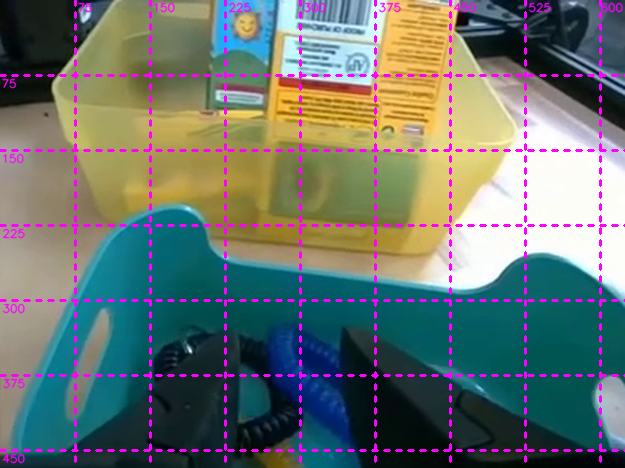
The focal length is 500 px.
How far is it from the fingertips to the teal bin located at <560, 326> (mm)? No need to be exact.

98 millimeters

